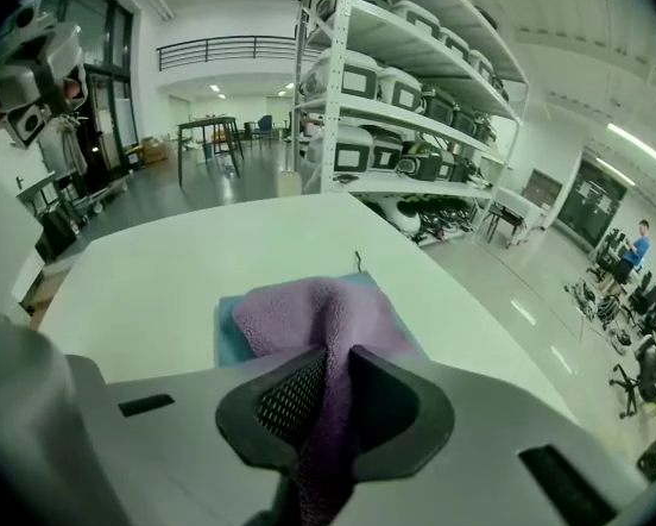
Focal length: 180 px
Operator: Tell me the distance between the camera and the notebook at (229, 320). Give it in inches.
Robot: 5.2 in.
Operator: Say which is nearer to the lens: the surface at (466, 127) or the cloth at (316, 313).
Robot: The cloth at (316, 313).
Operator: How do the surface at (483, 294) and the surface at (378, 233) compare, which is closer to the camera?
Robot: The surface at (378, 233).
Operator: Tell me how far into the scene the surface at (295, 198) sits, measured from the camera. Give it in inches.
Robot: 14.3 in.
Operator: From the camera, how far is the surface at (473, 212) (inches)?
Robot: 68.6 in.
